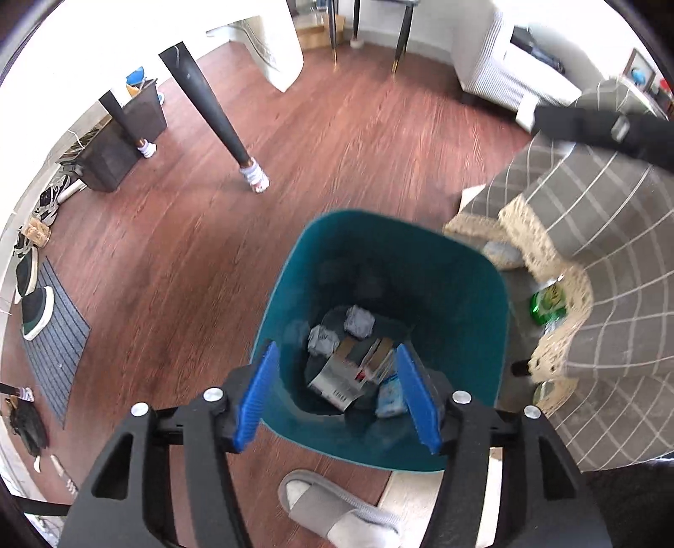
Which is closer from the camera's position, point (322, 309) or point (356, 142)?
point (322, 309)

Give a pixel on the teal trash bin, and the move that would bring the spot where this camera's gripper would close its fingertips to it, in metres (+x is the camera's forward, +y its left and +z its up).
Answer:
(476, 270), offset (0.123, -0.156, 0.045)

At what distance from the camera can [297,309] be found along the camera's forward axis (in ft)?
1.018

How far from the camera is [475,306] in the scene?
10.84 inches

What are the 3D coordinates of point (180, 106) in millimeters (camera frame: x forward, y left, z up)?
(802, 688, 770)

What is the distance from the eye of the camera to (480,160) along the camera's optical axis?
0.684 meters

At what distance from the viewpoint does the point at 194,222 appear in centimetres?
57.2

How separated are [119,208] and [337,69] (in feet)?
3.451

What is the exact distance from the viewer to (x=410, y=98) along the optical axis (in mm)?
804

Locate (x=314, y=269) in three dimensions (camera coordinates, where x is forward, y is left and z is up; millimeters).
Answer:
(310, 24, 12)

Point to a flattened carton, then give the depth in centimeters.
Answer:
(337, 382), 41.9 centimeters

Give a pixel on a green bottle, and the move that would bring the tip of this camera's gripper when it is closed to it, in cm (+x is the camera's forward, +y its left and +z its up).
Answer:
(548, 302), offset (20.1, -36.7, -0.4)

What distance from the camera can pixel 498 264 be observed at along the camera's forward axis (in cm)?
39.8

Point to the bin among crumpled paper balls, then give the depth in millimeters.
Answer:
[359,321], 459 millimeters

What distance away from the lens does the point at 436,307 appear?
0.366m

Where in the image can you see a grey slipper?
(337, 512)

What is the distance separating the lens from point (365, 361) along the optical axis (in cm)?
45.1

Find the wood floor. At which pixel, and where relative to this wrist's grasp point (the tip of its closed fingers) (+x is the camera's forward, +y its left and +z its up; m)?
(177, 236), offset (0.427, 0.394, 0.142)

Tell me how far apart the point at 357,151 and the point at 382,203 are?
0.645 feet

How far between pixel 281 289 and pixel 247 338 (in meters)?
0.299

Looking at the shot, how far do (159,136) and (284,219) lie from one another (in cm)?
71.6

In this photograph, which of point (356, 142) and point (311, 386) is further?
point (356, 142)
